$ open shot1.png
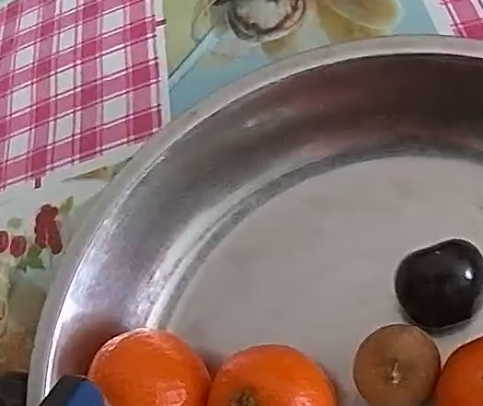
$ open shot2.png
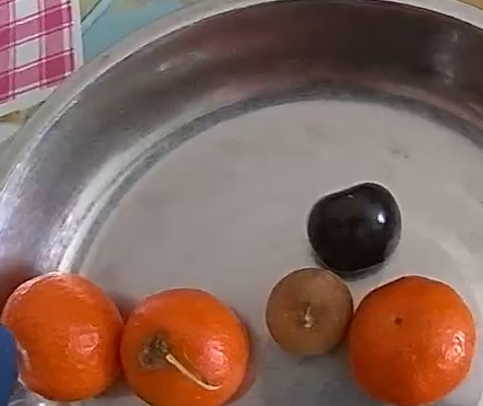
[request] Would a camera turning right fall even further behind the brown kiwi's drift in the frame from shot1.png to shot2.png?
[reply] Yes
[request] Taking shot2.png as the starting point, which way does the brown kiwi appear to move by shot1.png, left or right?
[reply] Right
